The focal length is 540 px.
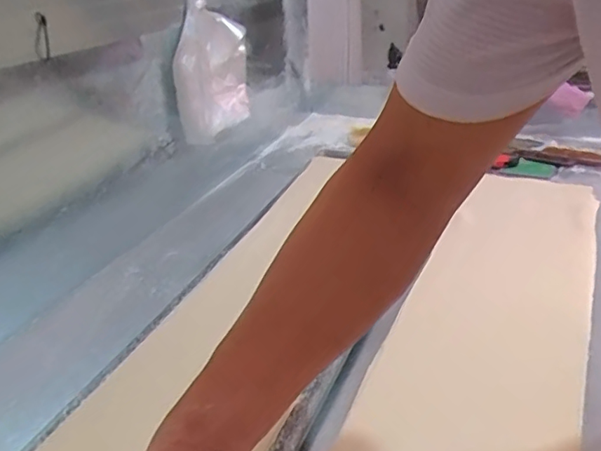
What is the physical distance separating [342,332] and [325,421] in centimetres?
26.6

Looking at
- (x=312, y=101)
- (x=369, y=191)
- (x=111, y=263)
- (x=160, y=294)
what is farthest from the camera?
(x=312, y=101)

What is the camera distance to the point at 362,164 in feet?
1.312

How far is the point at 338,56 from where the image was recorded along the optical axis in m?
1.749

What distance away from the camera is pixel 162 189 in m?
1.075

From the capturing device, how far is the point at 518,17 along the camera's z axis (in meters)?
0.287

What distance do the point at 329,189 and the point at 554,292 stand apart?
49.8 cm

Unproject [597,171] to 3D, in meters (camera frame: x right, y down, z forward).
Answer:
(0.610, -0.111, 1.109)

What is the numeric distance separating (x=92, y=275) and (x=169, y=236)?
18.3 cm

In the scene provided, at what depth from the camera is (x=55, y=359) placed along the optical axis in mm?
764

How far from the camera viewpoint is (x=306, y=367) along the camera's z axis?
0.401 metres

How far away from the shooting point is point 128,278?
94.0 cm

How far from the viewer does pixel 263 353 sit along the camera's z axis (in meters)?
0.395

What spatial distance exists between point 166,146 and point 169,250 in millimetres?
203

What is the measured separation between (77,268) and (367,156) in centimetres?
69.3

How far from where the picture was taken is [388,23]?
104.49 inches

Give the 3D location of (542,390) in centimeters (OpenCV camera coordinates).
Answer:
(27.5, 18.7, 61.3)

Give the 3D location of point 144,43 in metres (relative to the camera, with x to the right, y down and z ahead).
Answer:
(-0.269, -0.312, 0.932)

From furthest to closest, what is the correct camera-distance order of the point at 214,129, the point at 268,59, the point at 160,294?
1. the point at 268,59
2. the point at 214,129
3. the point at 160,294

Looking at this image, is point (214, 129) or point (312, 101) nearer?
point (214, 129)

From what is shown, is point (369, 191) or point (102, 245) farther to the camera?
point (102, 245)

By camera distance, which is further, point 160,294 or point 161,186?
point 161,186

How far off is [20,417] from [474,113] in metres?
0.647
